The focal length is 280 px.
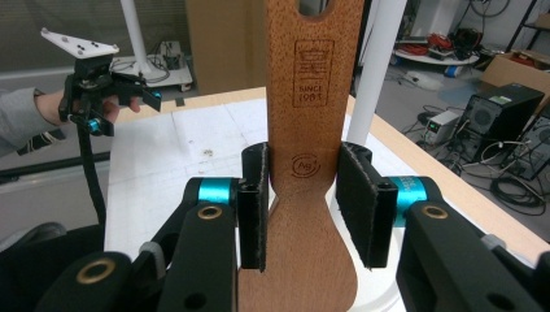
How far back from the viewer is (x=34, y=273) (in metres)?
0.399

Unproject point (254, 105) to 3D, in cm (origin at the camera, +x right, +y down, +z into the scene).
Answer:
(-4.9, -12.0, 68.4)

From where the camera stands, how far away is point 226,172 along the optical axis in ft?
1.612

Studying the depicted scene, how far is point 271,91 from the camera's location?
0.288ft

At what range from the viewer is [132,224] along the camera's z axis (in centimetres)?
39.8

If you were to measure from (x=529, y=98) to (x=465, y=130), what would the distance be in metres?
0.323

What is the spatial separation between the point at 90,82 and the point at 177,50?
1.999 metres

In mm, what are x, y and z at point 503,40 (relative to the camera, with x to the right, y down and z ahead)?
(2206, -1103, 2698)

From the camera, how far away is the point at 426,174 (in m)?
0.519

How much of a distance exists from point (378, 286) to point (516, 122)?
1690mm

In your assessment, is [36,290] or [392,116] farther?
[392,116]

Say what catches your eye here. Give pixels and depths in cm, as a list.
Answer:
- wooden spatula (311, 122): 9.2 cm

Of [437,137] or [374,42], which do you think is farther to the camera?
[437,137]

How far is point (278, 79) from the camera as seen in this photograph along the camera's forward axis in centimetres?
8.5

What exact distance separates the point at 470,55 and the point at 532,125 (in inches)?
63.98

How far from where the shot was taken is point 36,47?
2201mm

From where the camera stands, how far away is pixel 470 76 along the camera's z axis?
2643 mm

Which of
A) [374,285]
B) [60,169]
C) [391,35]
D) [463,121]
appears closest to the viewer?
[391,35]
